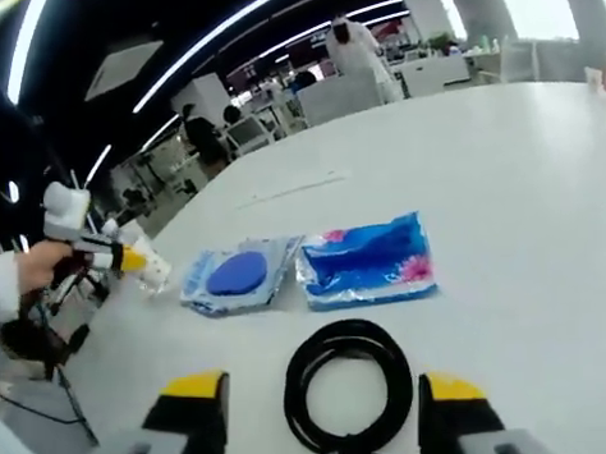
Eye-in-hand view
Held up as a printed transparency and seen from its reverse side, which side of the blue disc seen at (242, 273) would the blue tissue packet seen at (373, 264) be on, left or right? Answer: left
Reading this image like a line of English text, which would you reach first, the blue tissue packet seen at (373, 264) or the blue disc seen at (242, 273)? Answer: the blue disc
